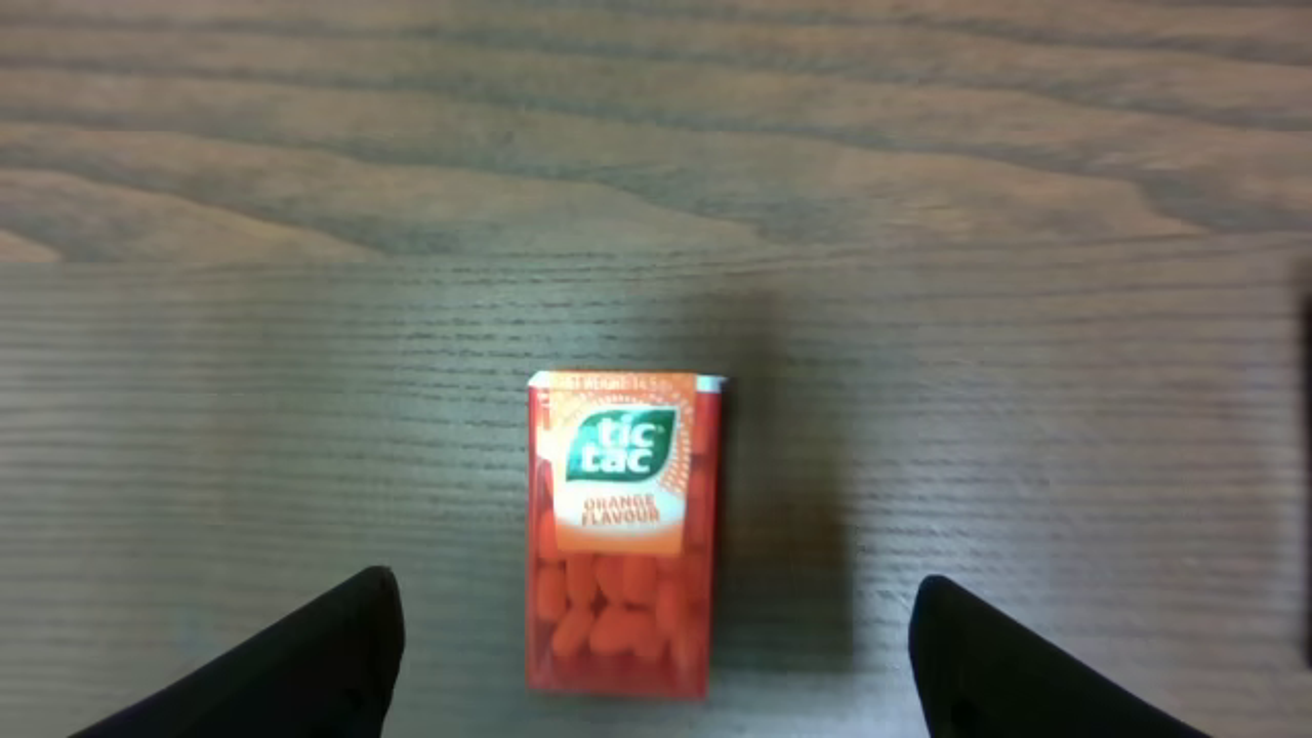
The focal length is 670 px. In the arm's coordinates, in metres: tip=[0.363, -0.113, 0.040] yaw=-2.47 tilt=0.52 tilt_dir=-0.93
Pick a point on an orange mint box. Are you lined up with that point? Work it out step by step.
Orange mint box: at (622, 423)
Spot straight below the gripper: (650, 565)
Error right in the picture ≈ -0.006 m
Error up in the picture ≈ 0.028 m
Picture right, in the arm's axes = (cos(yaw), sin(yaw)) = (cos(-2.47), sin(-2.47)) = (-0.783, -0.622)
Picture up, in the arm's axes = (-sin(yaw), cos(yaw)) = (0.622, -0.783)
Move = error right * picture right + error up * picture up = -0.006 * (-0.783, -0.622) + 0.028 * (0.622, -0.783) = (0.022, -0.018) m
Goal = tip + move = (0.363, -0.113) + (0.022, -0.018) = (0.385, -0.131) m
Distance to move = sqrt(0.022^2 + (-0.018)^2) = 0.028 m
Lined up (within 0.02 m)? 0.028 >= 0.02, so no
